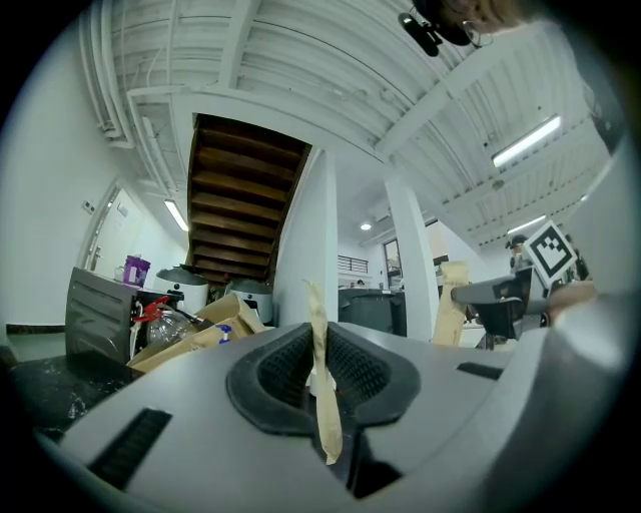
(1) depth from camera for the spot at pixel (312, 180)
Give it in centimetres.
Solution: 158 cm
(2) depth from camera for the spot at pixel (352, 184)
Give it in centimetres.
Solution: 482 cm
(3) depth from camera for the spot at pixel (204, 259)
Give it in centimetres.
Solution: 207 cm
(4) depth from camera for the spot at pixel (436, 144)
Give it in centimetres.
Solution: 134 cm
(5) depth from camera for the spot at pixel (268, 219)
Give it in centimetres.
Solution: 187 cm
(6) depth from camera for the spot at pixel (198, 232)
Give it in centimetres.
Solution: 177 cm
